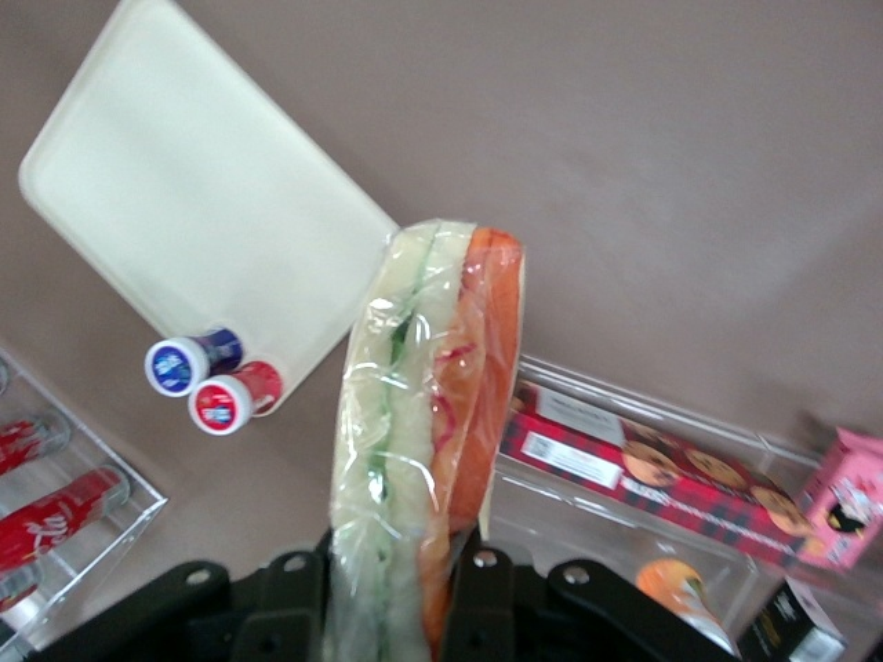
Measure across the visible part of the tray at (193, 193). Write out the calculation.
Physical span: about 38.7 cm
Edge pixels: (76, 78), (339, 340)
Span in pixels = sqrt((339 - 76)^2 + (340 - 78)^2) = 371 px
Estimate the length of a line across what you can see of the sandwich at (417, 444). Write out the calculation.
Physical span: about 4.4 cm
Edge pixels: (335, 432), (496, 457)
Span in pixels = sqrt((496 - 335)^2 + (457 - 432)^2) = 163 px
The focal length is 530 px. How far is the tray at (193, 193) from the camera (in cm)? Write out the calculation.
Distance from the camera = focal length * physical span / span in pixels = 530 * 38.7 / 371 = 55.3 cm
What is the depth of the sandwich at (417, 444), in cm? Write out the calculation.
Distance from the camera = focal length * physical span / span in pixels = 530 * 4.4 / 163 = 14.3 cm
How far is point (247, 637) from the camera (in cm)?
7.9
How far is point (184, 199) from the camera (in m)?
0.551
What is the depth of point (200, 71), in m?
0.523
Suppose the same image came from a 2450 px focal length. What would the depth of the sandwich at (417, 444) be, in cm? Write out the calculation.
Distance from the camera = focal length * physical span / span in pixels = 2450 * 4.4 / 163 = 66.1 cm
